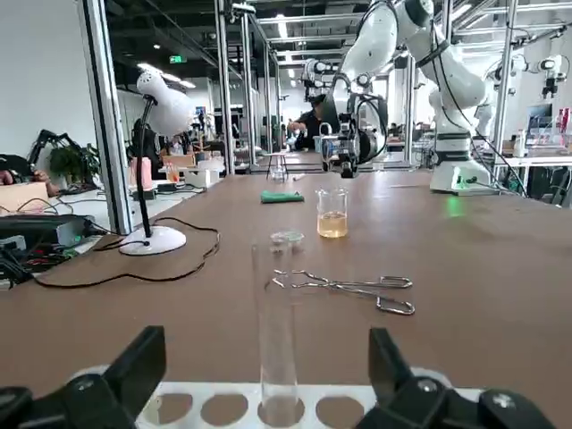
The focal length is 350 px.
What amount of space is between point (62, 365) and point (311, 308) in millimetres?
288

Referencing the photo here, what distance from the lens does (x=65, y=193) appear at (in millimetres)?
1587

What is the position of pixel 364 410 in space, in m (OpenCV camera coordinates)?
(0.037, 0.093, 0.167)

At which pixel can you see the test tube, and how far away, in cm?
[277,332], 40.0 cm

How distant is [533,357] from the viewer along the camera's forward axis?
344mm

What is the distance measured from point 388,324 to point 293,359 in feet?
0.43

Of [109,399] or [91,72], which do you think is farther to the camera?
[91,72]

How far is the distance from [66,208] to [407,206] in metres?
1.19

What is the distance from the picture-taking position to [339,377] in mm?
329

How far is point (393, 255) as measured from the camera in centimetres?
64.6

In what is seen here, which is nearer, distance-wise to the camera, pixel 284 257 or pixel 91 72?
pixel 284 257

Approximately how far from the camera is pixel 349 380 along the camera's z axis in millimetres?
324

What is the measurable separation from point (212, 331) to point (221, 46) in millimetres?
1909

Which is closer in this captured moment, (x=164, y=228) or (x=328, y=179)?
(x=164, y=228)

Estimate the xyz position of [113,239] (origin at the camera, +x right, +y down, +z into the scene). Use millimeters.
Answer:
(-399, 47, 794)

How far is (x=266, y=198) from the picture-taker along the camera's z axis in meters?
1.20

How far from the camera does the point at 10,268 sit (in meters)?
0.58

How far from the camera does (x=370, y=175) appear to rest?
178.9 cm
